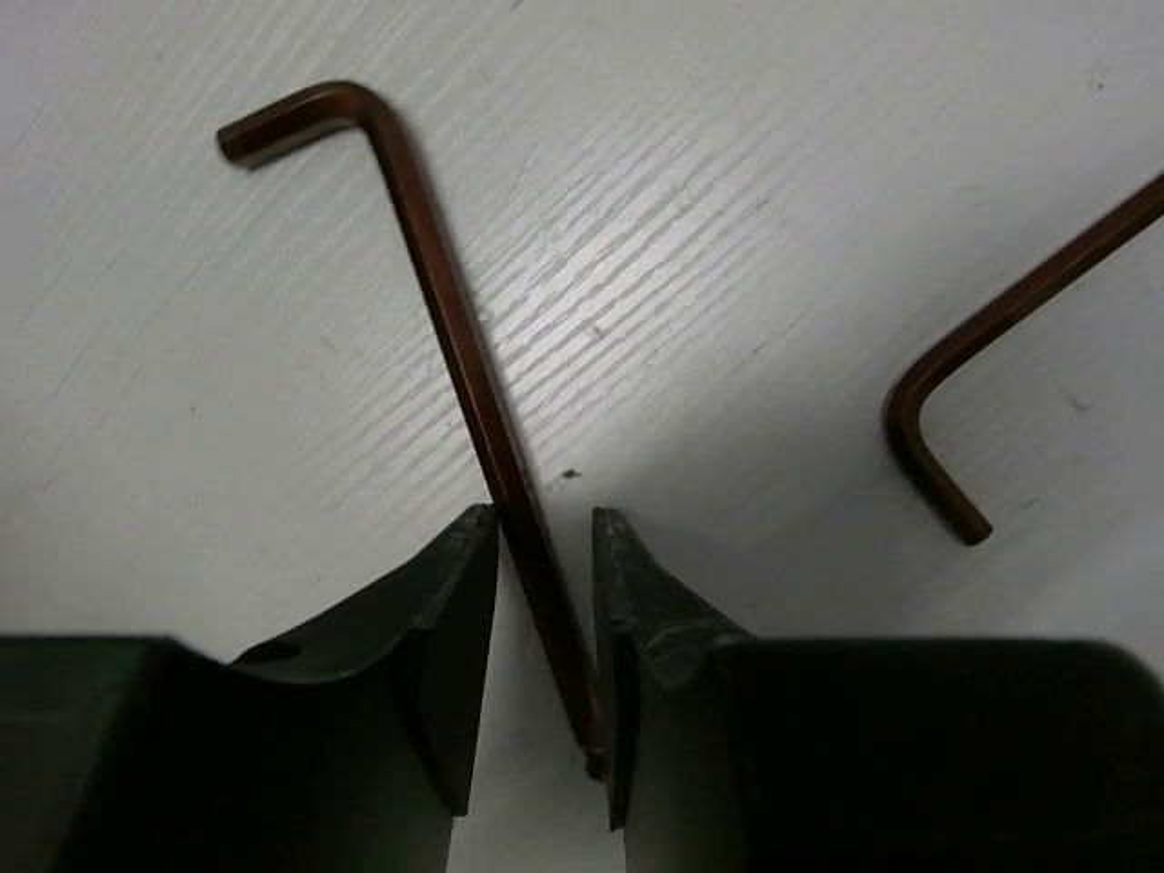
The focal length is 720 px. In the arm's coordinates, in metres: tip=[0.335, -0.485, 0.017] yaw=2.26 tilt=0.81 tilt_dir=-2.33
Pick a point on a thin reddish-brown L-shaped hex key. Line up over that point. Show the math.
Thin reddish-brown L-shaped hex key: pixel (1133, 217)
Going straight down, the gripper lands at: (545, 521)
Error right in the image ≈ 0.108 m
Error up in the image ≈ 0.059 m
Image right, in the arm's axes = (cos(yaw), sin(yaw)) = (cos(2.26), sin(2.26)) = (-0.636, 0.772)
Image up, in the arm's axes = (-sin(yaw), cos(yaw)) = (-0.772, -0.636)
Move = error right * image right + error up * image up = 0.108 * (-0.636, 0.772) + 0.059 * (-0.772, -0.636) = (-0.114, 0.046) m
New position = tip + move = (0.335, -0.485) + (-0.114, 0.046) = (0.221, -0.439) m
Length of the move = sqrt((-0.114)^2 + 0.046^2) = 0.123 m
Lined up to begin with (within 0.02 m)? 0.123 >= 0.02, so no
